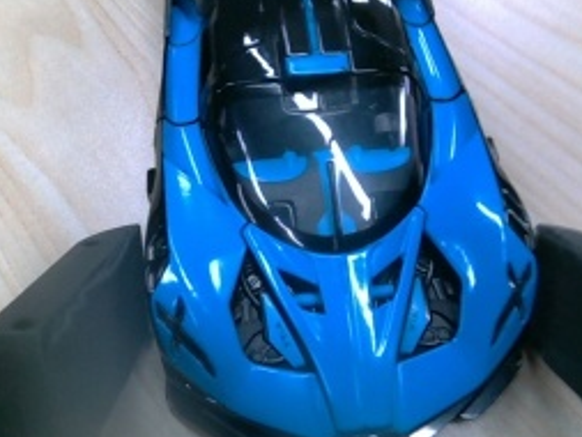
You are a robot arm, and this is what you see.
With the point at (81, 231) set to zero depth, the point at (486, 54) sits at 26 millimeters.
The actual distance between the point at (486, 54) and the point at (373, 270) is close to 98 millimeters.
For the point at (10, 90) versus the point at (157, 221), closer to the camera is the point at (157, 221).
